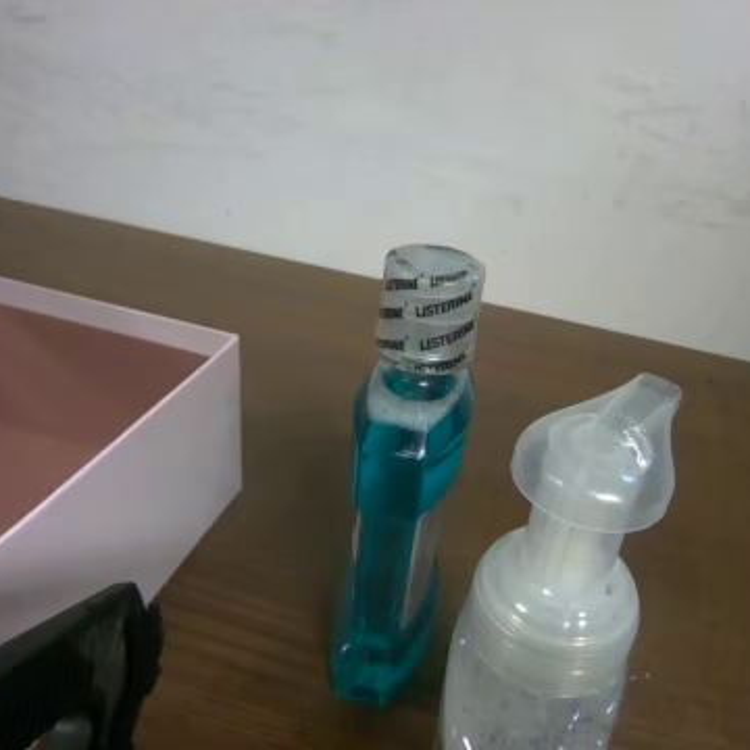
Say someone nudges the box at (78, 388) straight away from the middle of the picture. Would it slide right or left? Left
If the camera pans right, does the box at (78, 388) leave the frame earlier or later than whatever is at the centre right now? Earlier
